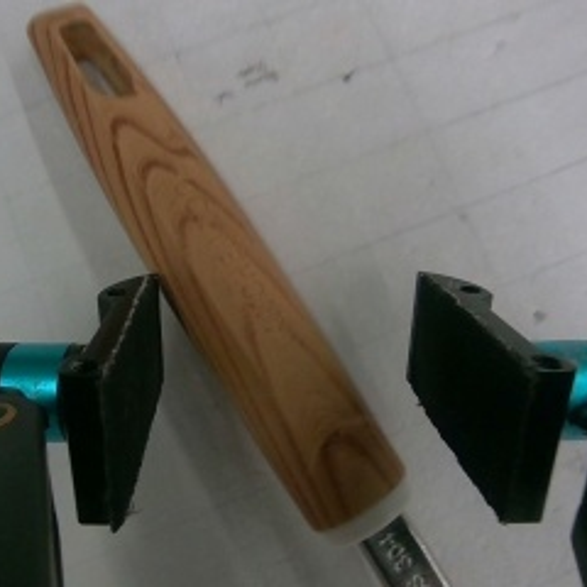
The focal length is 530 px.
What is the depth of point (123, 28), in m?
0.125
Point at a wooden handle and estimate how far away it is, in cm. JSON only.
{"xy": [255, 333], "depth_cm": 9.3}
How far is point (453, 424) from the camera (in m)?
0.083
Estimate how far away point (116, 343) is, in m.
0.069
